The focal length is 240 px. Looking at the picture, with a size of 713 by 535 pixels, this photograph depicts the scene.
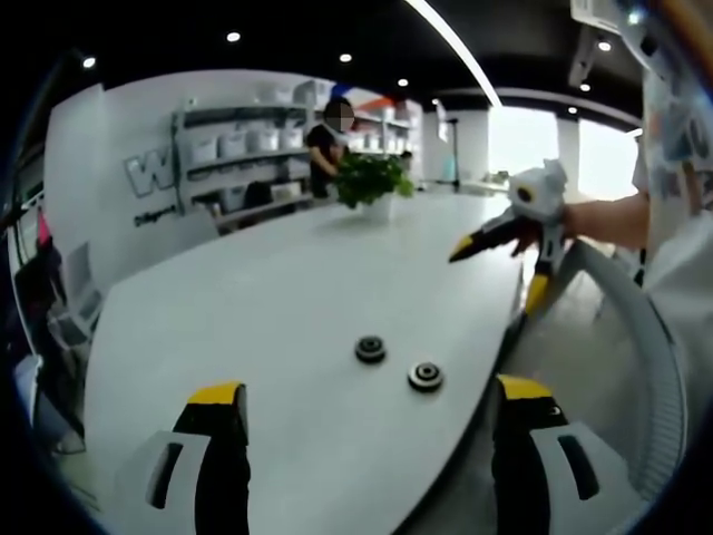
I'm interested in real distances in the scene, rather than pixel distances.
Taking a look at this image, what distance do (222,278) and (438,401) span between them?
0.621m

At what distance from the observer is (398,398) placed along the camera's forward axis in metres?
0.254

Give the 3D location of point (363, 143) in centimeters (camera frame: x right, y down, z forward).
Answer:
(-0.6, -202.2, 327.2)

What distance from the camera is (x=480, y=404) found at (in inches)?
9.33

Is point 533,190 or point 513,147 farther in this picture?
point 513,147

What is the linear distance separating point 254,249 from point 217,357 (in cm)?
55.5

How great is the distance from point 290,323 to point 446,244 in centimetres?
53.4

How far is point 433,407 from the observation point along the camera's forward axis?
0.775 ft

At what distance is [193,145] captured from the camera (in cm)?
142.4

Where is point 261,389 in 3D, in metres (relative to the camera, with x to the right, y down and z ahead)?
(-0.136, 0.153, 0.266)

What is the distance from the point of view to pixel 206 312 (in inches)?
17.01

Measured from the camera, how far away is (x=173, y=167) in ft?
5.378

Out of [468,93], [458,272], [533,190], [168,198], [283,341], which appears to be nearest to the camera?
[533,190]

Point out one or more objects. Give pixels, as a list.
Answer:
- person [328,135]

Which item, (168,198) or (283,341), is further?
(168,198)

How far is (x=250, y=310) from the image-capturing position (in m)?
0.440

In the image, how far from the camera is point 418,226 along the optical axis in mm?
916

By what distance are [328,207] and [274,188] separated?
1.324 m
